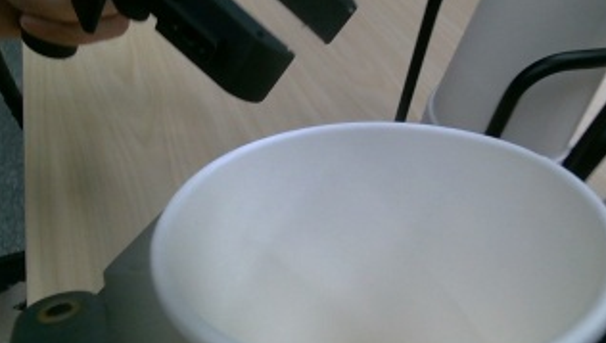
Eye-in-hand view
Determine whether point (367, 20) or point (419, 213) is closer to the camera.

point (419, 213)

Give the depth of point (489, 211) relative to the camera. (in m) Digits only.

0.082

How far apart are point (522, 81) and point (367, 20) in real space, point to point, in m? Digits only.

0.295

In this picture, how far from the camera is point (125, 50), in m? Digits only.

0.352

